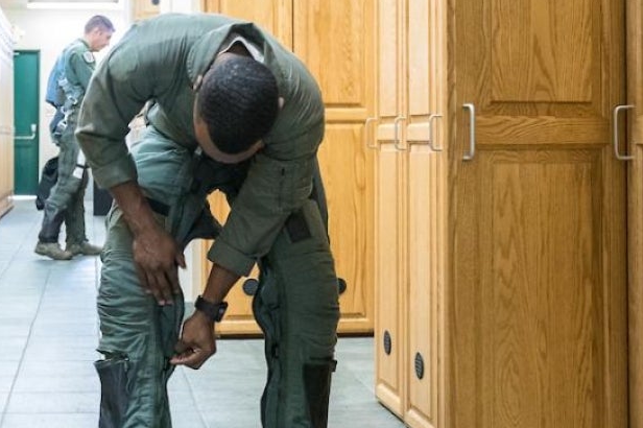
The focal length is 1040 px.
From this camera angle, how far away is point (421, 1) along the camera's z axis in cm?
339

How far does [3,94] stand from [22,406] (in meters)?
9.27

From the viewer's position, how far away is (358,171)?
4.98 meters

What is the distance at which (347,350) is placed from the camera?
4882 mm

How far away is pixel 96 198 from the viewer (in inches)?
465

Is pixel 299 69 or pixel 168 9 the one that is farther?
pixel 168 9

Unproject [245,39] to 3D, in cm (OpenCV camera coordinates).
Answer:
(-17, -39, 229)

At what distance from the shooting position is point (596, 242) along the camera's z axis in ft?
6.68

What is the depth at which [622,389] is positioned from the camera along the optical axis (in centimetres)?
205

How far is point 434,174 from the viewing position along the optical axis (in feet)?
10.8

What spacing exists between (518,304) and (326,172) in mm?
2997

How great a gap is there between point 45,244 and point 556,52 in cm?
672

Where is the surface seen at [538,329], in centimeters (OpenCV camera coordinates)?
(40, 21, 202)

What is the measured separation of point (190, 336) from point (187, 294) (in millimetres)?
3504

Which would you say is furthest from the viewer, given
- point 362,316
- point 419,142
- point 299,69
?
point 362,316

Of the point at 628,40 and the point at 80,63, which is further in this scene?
the point at 80,63

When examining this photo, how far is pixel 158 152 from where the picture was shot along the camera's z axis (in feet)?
8.41

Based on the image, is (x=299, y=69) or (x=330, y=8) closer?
(x=299, y=69)

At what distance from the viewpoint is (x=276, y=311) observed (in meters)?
2.64

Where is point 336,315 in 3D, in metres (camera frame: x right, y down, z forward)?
(0.04, 0.26, 2.67)

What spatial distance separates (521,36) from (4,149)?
11.3m

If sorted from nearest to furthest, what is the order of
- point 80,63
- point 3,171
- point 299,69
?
point 299,69, point 80,63, point 3,171

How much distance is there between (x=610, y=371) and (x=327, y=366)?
79cm
